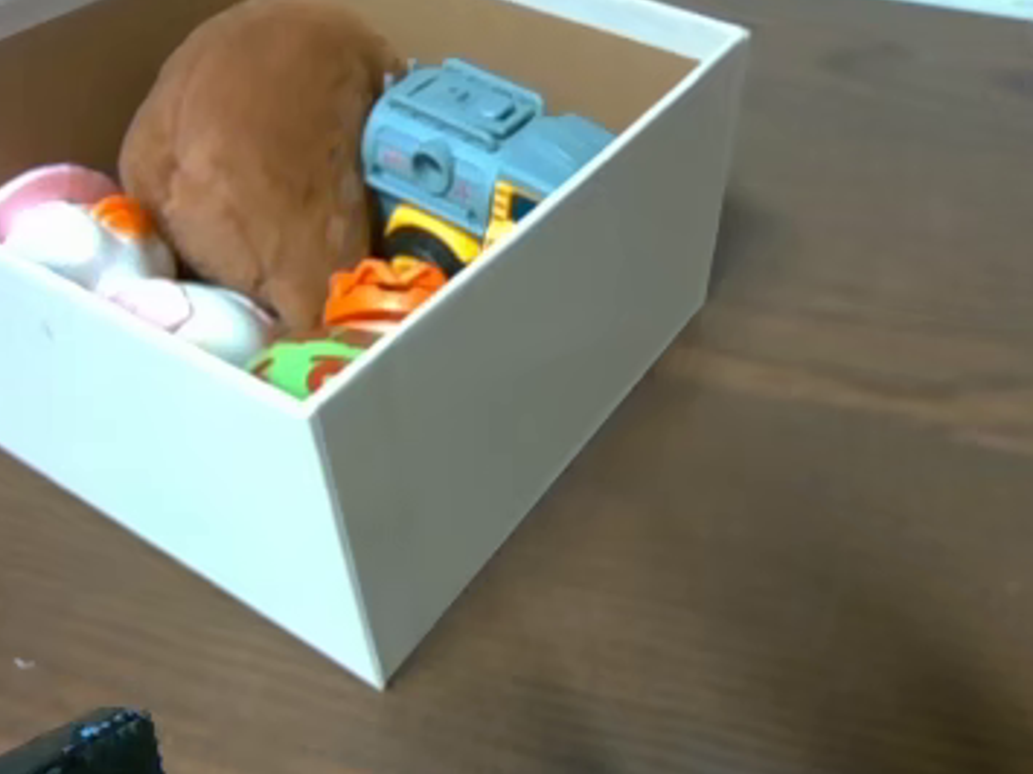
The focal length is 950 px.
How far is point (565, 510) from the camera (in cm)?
28.2
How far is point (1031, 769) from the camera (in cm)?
23.5
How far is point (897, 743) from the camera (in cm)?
23.8
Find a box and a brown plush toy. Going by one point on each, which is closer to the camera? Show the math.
Box: at (336, 501), depth ≈ 18.3 cm
Brown plush toy: at (240, 149), depth ≈ 27.3 cm
Comparison: 18.3 < 27.3
Closer to the camera: box
